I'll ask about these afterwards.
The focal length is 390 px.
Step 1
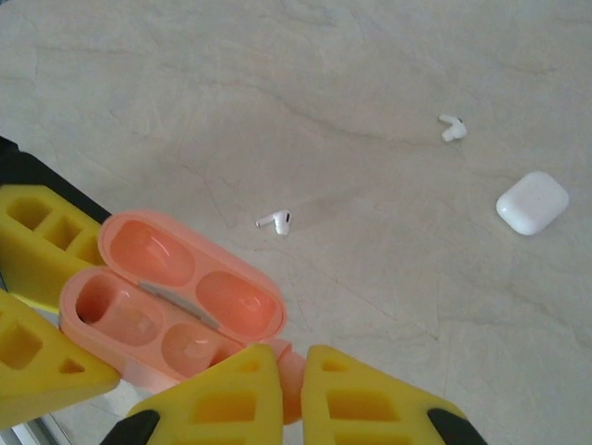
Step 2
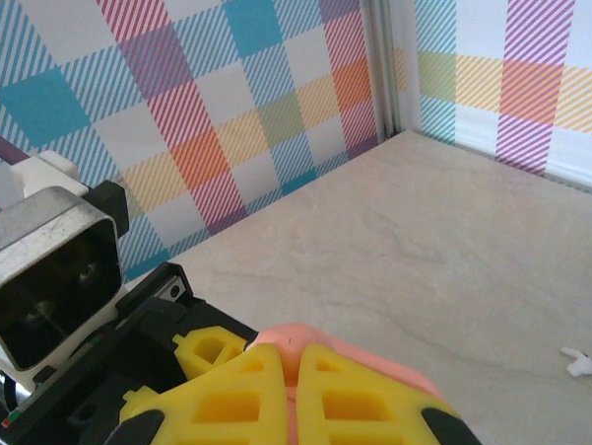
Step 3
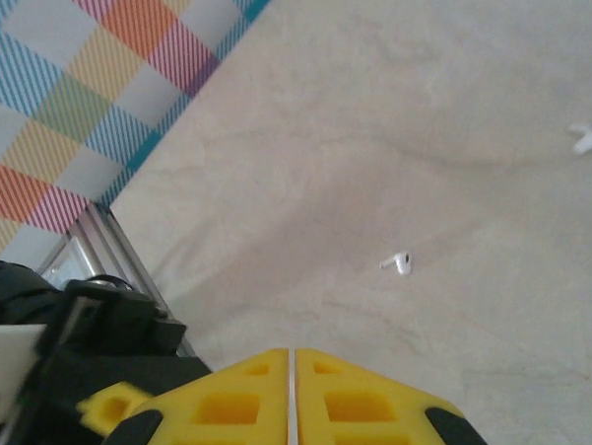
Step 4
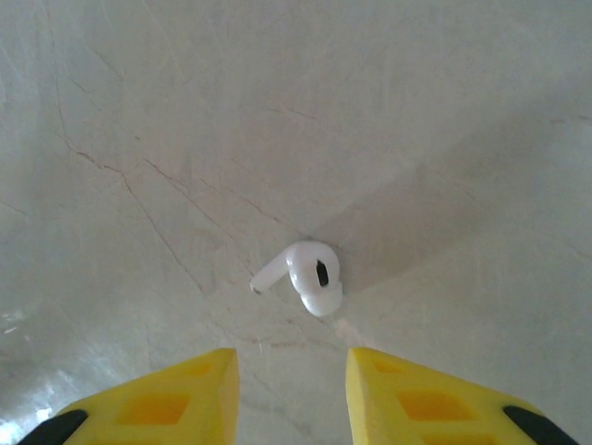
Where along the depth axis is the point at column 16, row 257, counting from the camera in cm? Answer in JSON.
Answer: {"answer_cm": 20.3}
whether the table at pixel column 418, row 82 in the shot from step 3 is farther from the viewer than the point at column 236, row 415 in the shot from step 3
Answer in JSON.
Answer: {"answer": true}
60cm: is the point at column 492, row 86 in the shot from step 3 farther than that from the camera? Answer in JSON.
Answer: {"answer": false}
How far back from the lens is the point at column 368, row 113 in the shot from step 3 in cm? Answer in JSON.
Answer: {"answer_cm": 47.7}
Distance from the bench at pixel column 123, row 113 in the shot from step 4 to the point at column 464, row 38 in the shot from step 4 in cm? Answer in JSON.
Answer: {"answer_cm": 12.3}
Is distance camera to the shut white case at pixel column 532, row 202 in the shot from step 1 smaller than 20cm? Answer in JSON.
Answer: {"answer": false}
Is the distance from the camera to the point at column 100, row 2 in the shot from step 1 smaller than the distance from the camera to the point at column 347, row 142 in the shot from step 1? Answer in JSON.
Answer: {"answer": false}
